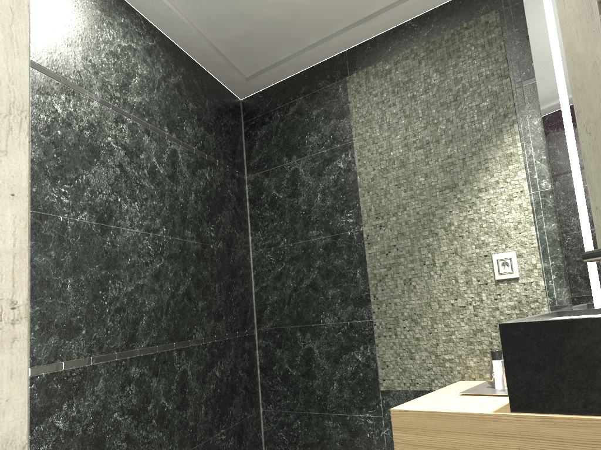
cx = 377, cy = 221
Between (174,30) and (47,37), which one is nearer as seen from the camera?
(47,37)

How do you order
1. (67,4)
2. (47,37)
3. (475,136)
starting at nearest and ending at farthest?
(47,37), (67,4), (475,136)

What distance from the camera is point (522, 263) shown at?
252cm

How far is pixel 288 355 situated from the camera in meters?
3.43

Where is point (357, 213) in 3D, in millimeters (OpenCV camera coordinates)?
(-121, -47, 3157)

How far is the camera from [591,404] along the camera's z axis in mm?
1719

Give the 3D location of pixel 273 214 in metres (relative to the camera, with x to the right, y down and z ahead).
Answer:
(-0.73, -0.05, 3.61)

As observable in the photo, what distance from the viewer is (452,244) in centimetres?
275

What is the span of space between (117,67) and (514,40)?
1.96 meters

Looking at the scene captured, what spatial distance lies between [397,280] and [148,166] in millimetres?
1456

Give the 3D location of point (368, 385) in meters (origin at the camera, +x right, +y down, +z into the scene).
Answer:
(-0.05, 0.97, 3.02)

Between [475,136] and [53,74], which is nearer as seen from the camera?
[53,74]

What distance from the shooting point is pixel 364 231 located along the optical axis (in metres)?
3.12

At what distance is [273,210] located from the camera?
11.8 feet

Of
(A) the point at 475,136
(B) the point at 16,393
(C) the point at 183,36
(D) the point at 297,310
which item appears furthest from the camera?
(D) the point at 297,310

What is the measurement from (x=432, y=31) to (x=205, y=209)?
1707 mm

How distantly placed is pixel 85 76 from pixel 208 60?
114cm

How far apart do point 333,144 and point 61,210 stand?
169 cm

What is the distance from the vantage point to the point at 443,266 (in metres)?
2.78

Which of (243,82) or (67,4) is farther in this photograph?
(243,82)

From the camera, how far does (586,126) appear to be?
113 centimetres

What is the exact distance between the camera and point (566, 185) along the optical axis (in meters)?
2.38

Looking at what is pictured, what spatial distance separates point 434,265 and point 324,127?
3.98ft
